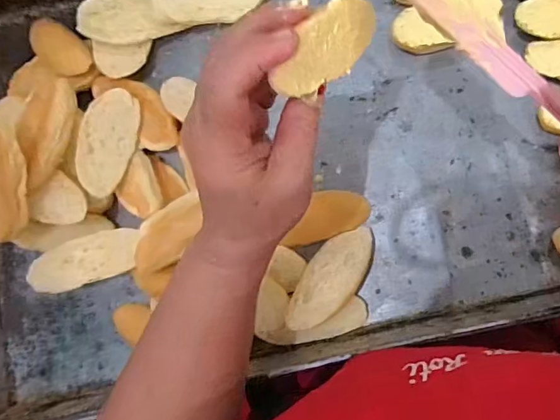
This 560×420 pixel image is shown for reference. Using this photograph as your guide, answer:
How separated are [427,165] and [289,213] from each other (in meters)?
0.189

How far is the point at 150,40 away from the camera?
17.54 inches

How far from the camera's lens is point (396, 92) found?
1.311ft

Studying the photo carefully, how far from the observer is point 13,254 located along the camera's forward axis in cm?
49.4

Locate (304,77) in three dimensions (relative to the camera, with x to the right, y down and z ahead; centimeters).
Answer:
(1.4, -6.8, 23.7)

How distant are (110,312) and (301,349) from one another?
18.4 centimetres

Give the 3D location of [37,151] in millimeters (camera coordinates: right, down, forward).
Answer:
(-186, -50, 422)

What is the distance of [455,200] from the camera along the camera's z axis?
0.385 meters

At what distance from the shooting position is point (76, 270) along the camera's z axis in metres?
0.430

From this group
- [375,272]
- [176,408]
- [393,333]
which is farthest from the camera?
[375,272]

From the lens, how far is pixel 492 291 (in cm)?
37.2

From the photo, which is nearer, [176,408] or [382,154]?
[176,408]

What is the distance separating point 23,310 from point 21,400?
7.5 centimetres

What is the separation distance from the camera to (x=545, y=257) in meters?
0.361

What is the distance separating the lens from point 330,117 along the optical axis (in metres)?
0.410

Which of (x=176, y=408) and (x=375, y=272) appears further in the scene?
(x=375, y=272)

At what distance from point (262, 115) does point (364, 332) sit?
20.4cm

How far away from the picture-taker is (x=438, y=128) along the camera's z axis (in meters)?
0.390

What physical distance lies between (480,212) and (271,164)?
22.3cm

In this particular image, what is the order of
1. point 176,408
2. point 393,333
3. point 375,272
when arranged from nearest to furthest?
point 176,408 → point 393,333 → point 375,272

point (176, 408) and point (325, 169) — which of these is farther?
point (325, 169)

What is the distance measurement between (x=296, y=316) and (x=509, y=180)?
0.697 ft

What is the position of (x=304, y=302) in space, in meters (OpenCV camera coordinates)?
(0.024, 0.073, 0.381)
